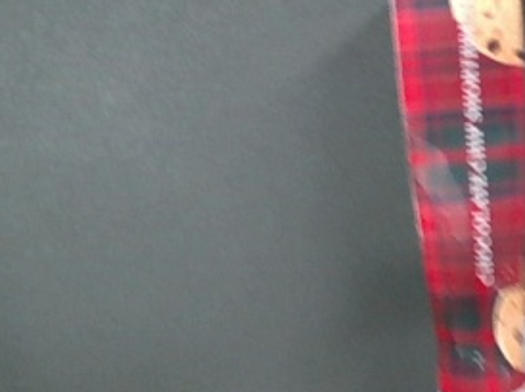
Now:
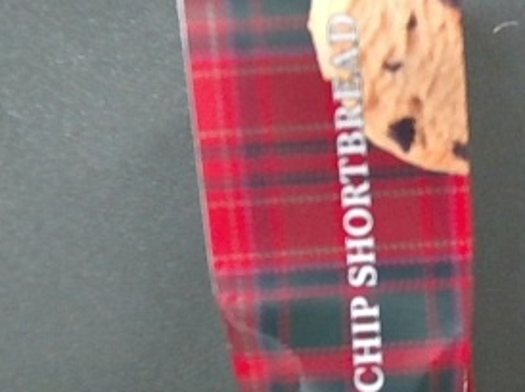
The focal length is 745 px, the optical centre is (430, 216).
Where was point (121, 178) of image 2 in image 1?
[309, 81]
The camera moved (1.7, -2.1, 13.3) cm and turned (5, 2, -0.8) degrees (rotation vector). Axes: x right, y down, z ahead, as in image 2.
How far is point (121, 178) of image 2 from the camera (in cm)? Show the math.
Match in image 1: (309, 81)
Lens distortion: small
With the camera's turn undone = (309, 81) rotated by (-5, -2, 0.8) degrees = (285, 145)
Parallax in x = 285 - 121 = 164 px
Pixels from centre = 285 - 430 = -145 px
Depth = (focal length × move right - pixels from centre × move ahead) / parallax = (745 × 1.7 - (-145) × 13.3) / 164 = (1266.5 - (-1928.5)) / 164 = 3195 / 164 = 19.5 cm
